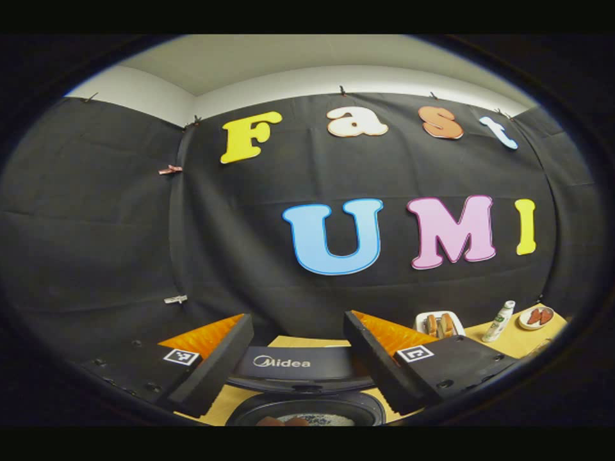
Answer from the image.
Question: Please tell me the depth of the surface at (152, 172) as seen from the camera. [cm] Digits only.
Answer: 69.2

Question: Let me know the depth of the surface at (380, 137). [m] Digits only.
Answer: 0.675

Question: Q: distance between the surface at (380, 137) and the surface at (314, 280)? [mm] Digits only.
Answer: 659

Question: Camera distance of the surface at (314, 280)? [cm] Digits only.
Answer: 70.2

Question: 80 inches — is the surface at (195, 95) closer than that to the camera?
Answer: Yes.

